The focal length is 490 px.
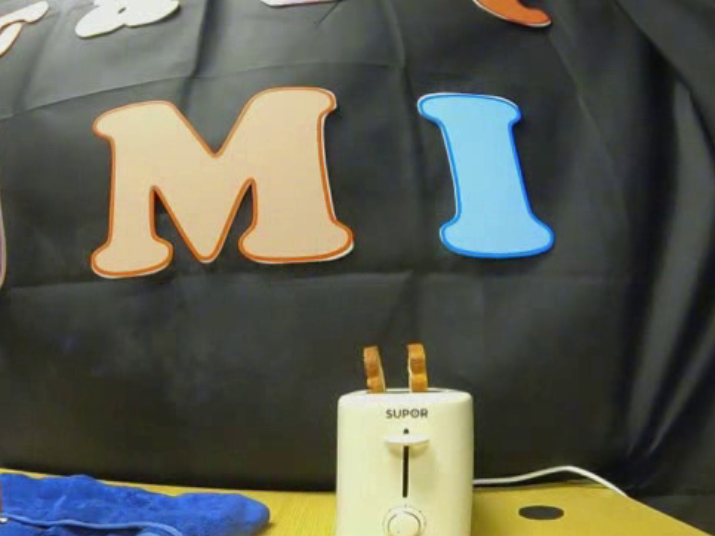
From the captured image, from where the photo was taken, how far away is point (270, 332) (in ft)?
2.073

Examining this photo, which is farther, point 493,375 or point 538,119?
point 538,119

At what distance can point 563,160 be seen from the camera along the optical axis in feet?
2.247

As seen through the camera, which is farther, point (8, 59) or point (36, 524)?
point (8, 59)

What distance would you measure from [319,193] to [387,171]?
0.107 metres

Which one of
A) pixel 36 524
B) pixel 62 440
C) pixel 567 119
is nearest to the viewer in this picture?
pixel 36 524

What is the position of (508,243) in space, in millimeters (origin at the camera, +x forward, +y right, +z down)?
(655, 216, -48)

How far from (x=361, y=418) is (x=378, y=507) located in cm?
9.3

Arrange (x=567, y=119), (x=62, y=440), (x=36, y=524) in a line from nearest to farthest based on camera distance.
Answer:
1. (x=36, y=524)
2. (x=62, y=440)
3. (x=567, y=119)

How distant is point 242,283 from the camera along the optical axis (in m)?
0.642

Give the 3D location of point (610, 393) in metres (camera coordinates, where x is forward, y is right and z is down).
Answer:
(0.599, 0.379, 0.177)

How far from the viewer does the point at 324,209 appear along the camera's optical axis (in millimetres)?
665

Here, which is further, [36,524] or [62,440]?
[62,440]

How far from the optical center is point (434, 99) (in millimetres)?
718

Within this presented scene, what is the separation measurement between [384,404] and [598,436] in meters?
0.413

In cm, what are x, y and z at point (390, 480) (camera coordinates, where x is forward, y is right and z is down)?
(36.9, 3.4, 20.5)

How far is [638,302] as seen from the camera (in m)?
0.621

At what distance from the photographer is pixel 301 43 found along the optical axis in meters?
0.745

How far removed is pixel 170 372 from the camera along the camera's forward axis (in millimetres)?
621

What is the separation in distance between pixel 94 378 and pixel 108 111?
0.516 m

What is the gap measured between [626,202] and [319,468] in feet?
2.191

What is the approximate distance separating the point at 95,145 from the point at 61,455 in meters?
0.597

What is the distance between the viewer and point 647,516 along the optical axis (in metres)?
0.405
